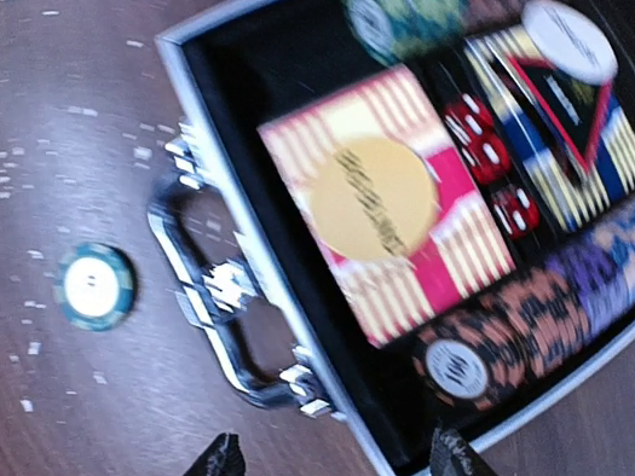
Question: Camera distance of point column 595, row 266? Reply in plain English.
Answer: Looks like 13.3 centimeters.

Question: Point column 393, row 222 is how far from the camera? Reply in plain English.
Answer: Its depth is about 14.5 centimeters.

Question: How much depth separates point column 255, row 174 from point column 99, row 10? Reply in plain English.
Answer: About 4.3 centimeters.

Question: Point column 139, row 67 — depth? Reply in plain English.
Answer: 17.9 centimeters.

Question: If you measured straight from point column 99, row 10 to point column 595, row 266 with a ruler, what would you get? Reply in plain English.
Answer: The distance is about 27.1 centimeters.

